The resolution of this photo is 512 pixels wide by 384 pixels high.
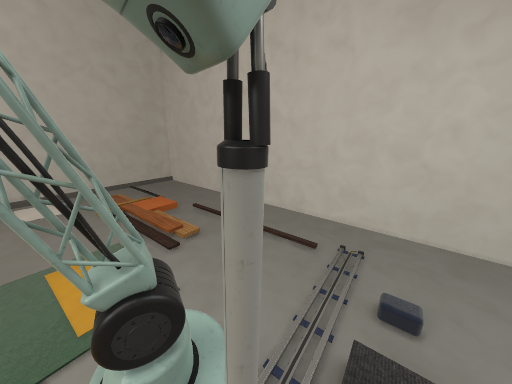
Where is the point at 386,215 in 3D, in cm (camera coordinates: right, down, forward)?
(204.5, 36.8, 320.4)

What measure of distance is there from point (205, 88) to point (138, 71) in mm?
1953

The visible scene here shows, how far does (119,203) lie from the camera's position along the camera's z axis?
388.8 cm

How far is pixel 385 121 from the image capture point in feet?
9.71

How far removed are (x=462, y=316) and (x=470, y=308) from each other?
0.18 metres

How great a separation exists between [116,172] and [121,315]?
605.4 cm

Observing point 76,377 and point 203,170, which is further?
point 203,170

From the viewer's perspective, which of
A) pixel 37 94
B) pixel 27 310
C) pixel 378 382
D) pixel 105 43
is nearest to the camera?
pixel 378 382

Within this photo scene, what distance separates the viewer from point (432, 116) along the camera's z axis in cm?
265.4

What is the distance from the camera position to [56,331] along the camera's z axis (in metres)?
1.55

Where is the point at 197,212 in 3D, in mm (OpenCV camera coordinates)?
(-1135, 398, 3967)

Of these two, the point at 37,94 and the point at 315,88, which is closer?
the point at 315,88

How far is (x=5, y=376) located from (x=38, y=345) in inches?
7.58

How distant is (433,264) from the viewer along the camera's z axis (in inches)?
99.37

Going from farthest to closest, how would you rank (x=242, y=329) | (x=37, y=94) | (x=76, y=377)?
(x=37, y=94), (x=76, y=377), (x=242, y=329)

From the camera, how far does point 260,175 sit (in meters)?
0.22

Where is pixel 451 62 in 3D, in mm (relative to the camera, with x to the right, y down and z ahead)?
(2347, -1555, 2455)

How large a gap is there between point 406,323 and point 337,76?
3.26 metres

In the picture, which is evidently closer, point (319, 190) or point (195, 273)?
point (195, 273)

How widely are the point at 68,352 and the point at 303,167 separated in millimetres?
3633

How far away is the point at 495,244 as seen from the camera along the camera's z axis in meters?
2.56

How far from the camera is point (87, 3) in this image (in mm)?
4274

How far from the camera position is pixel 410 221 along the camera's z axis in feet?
9.96
